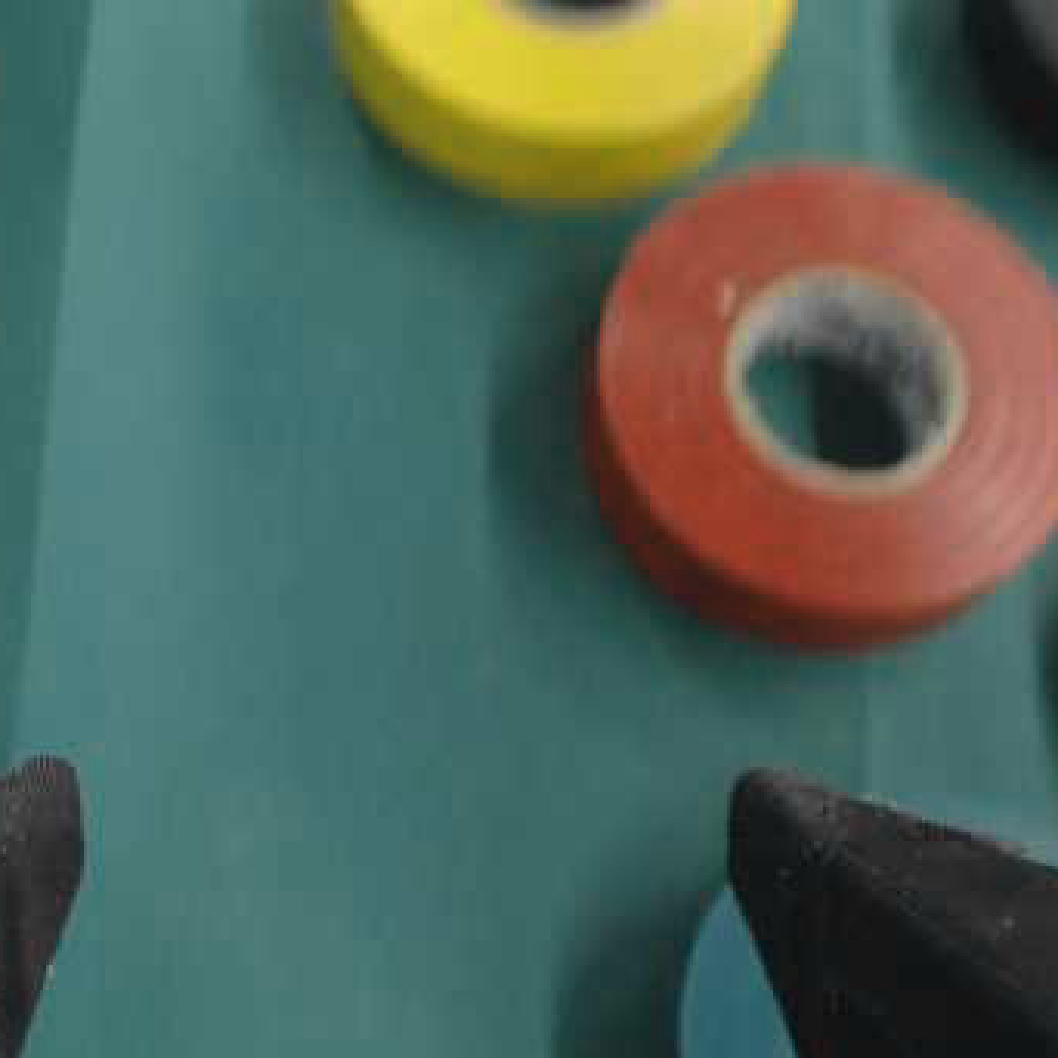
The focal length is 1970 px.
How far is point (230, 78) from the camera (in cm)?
31.3
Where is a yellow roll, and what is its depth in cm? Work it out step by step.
Position in the image: (536, 100)
Edge pixels: (363, 102), (756, 102)
Size in the image = 756 - 363 = 393 px
Real size ~ 6.2 cm
Depth = focal length * real size / size in the image = 1970 * 6.2 / 393 = 31.1 cm
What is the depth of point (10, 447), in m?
0.286
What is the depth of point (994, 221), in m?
0.319
